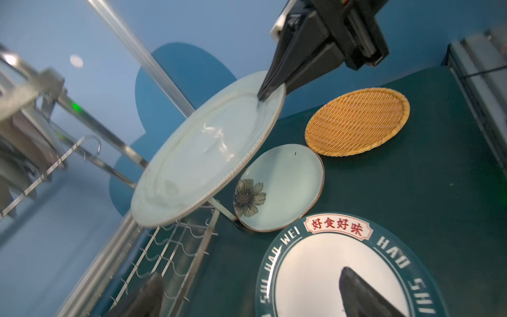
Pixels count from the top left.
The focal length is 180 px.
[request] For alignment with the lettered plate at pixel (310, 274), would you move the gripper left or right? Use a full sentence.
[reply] Relative to the gripper, the lettered plate at pixel (310, 274) is on the right.
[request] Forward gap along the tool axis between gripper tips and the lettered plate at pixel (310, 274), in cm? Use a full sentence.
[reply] Looking down the gripper's axis, the fingertips are behind the lettered plate at pixel (310, 274) by 9.4 centimeters.
